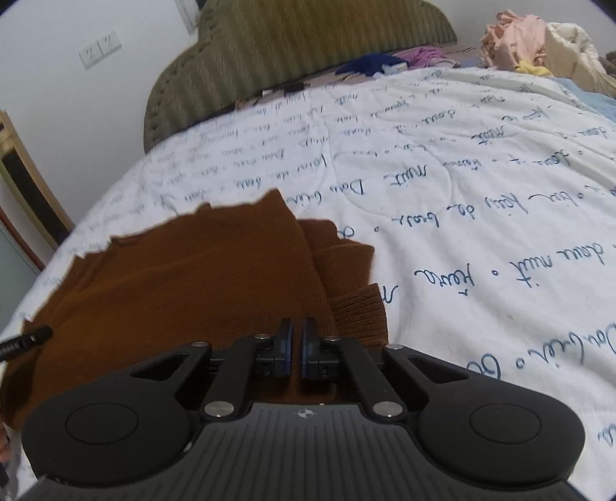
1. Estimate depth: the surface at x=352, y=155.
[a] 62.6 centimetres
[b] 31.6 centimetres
b
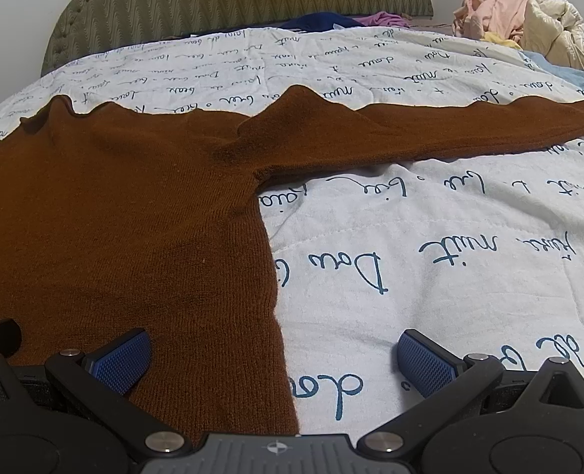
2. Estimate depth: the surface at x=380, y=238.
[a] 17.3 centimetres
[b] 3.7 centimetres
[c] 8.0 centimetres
a
